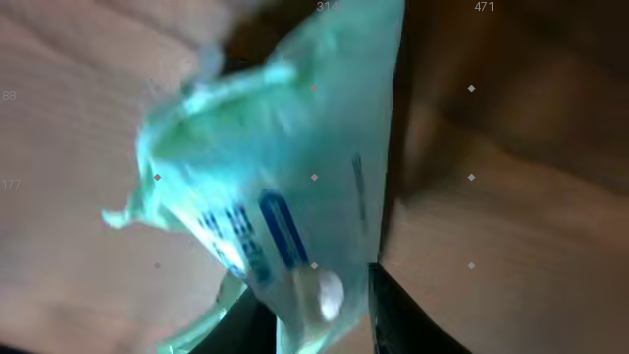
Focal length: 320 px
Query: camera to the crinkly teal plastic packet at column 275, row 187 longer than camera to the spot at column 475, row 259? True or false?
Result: false
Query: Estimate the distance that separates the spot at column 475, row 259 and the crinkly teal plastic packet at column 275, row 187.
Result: about 3 inches
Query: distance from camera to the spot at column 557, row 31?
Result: about 3 inches
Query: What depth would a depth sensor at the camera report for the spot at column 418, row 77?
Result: about 3 inches
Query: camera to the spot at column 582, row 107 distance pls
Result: about 3 inches
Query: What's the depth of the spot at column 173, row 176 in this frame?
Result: about 3 inches
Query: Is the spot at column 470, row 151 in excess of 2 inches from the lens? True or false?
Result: true
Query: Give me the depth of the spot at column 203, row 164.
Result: about 3 inches
